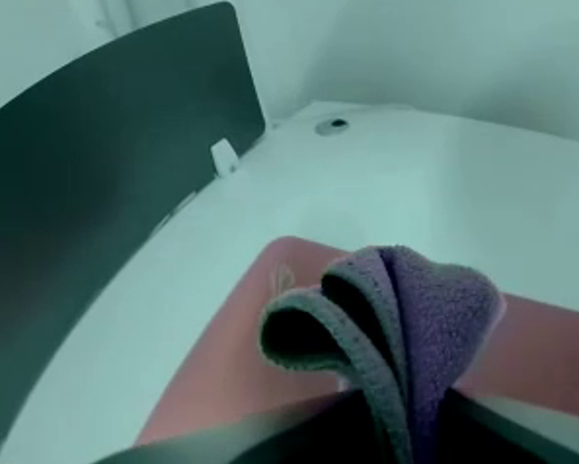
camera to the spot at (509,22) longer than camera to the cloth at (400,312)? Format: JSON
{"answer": true}
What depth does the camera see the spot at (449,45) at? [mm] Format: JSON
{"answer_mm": 453}
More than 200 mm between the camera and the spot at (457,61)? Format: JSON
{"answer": true}
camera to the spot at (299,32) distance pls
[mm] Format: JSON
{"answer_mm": 618}
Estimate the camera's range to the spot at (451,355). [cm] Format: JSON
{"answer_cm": 8.3}
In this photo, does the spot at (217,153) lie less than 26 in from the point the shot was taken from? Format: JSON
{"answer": true}
